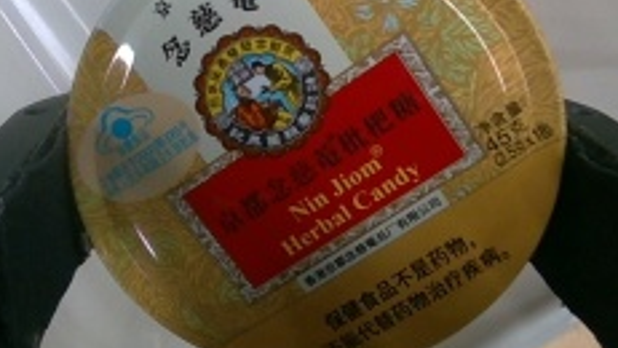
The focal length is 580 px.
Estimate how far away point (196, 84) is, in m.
0.070
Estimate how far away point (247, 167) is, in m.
0.072
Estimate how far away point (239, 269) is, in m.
0.074
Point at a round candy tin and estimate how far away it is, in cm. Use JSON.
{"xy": [319, 116], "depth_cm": 7.0}
